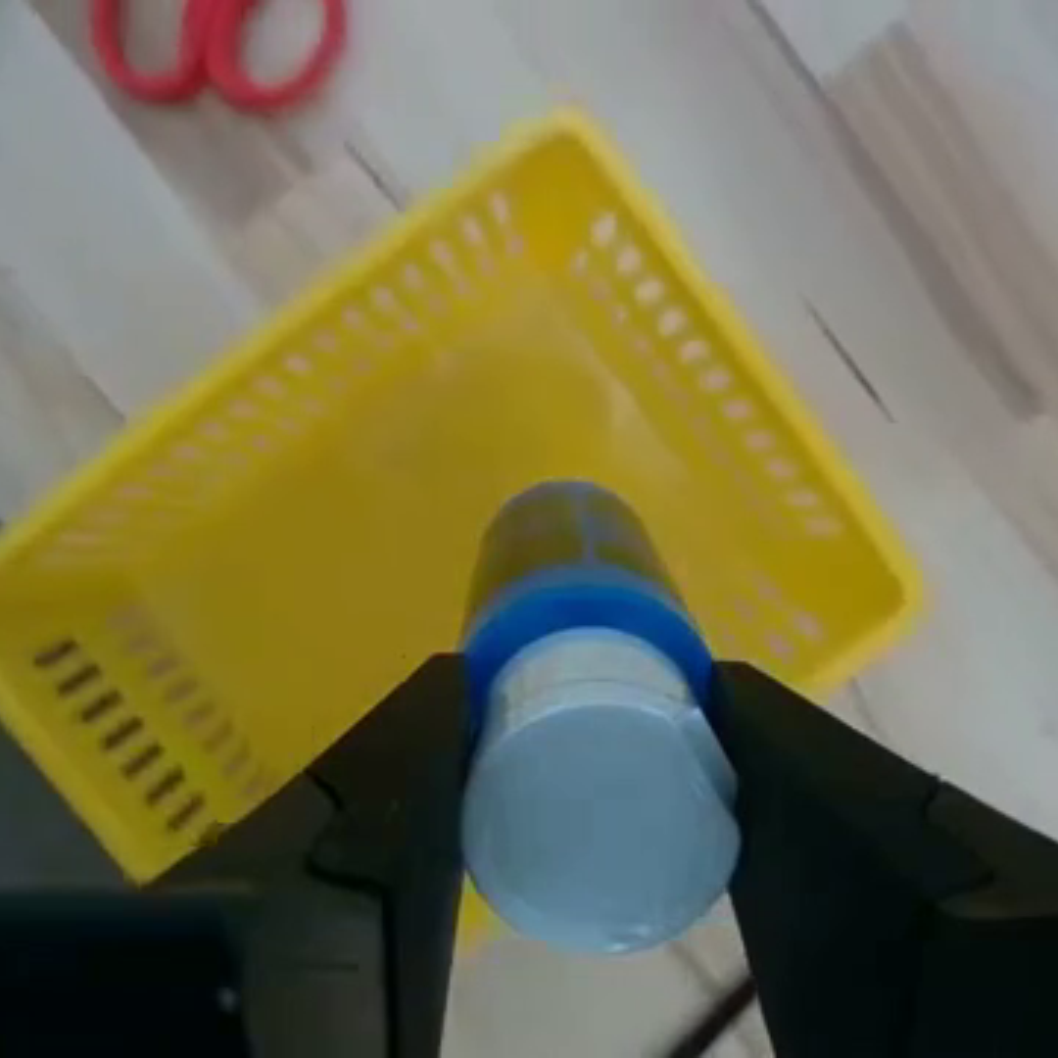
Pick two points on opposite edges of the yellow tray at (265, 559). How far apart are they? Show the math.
Actual size ≈ 15.1 cm
Edge pixels: (102, 840), (758, 348)
Apparent size = √((758 − 102)² + (840 − 348)²) = 820 px
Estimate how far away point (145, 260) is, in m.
0.226
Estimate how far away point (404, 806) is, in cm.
7.0
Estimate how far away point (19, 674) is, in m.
0.183
